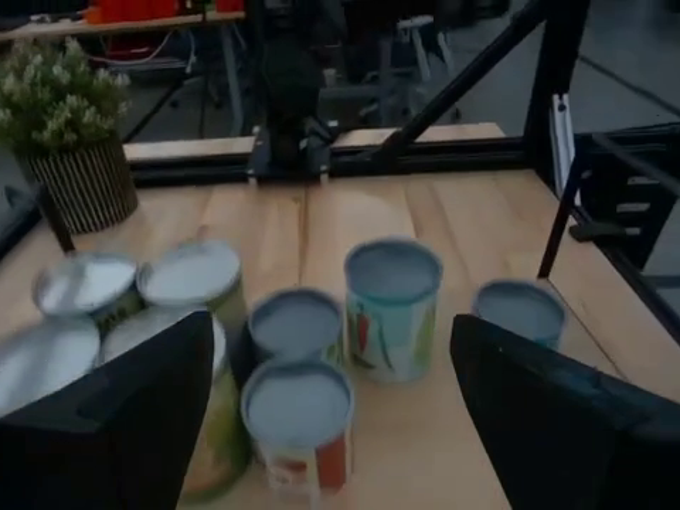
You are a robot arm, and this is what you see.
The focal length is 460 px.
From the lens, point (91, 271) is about 12.2 inches away.
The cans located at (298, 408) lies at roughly 10.5 inches from the camera.
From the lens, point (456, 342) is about 4.4 inches away.
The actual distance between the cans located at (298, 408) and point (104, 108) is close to 18.8 inches.
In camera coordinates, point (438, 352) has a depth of 14.7 inches.
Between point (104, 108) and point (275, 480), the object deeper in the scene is point (104, 108).
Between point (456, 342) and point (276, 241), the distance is 19.0 inches.
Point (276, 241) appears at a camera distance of 22.8 inches.
